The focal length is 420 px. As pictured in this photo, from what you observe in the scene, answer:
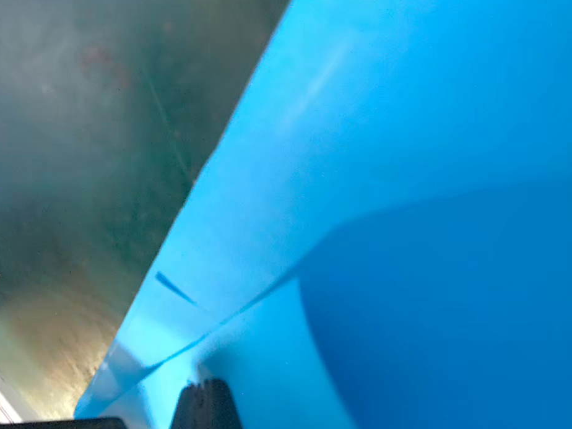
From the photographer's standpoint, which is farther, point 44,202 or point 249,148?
point 44,202

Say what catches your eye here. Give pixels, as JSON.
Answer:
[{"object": "paper", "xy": [498, 148]}]

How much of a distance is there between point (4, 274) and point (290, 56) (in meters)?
0.145

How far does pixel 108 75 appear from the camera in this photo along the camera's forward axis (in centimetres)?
7.3

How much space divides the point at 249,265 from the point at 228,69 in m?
0.032

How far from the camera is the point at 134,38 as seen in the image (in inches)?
2.62

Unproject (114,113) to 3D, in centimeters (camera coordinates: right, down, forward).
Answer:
(-3.4, -1.9, 7.7)

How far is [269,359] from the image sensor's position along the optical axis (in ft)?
0.270

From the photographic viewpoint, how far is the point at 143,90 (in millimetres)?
71

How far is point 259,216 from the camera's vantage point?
6.9 centimetres

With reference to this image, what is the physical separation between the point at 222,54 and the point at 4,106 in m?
0.074

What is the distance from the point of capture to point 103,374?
119 millimetres

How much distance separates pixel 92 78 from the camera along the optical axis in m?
0.076

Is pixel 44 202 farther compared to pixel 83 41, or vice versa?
pixel 44 202

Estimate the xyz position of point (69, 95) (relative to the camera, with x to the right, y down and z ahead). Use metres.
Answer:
(-0.047, -0.024, 0.081)

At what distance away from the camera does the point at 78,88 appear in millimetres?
79

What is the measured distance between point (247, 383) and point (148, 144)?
5.0 cm
